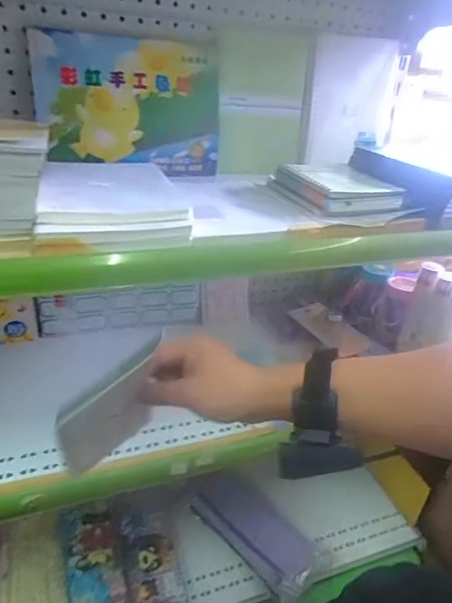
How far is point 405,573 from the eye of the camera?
37.1 cm

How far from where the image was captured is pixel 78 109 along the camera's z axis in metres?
0.607

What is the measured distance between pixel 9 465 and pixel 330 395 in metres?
0.402

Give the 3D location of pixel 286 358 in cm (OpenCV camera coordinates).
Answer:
(10.7, 9.9, 77.3)

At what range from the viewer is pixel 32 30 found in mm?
572

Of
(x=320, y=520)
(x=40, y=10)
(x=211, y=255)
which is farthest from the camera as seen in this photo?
(x=320, y=520)

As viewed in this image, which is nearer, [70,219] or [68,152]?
[70,219]

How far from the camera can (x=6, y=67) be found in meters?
0.591

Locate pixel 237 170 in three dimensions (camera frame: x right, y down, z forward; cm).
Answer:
(2.0, -21.7, 73.0)

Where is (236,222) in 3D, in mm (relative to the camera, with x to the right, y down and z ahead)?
(12, -86, 483)

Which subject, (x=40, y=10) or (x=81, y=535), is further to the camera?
(x=81, y=535)

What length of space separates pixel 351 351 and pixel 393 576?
0.421 m

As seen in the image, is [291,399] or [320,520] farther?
[320,520]

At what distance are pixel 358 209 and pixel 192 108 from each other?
0.314m

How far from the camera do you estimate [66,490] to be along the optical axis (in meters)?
0.504

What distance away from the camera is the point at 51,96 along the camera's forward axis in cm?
59.4

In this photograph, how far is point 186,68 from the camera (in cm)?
64.6

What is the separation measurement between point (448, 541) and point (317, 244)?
71.7 centimetres

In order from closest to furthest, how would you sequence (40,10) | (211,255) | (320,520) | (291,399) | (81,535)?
(291,399)
(211,255)
(40,10)
(81,535)
(320,520)

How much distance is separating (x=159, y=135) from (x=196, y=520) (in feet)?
2.148

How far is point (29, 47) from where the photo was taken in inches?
22.84

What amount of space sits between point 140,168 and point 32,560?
0.649 m

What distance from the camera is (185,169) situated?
67.9 centimetres
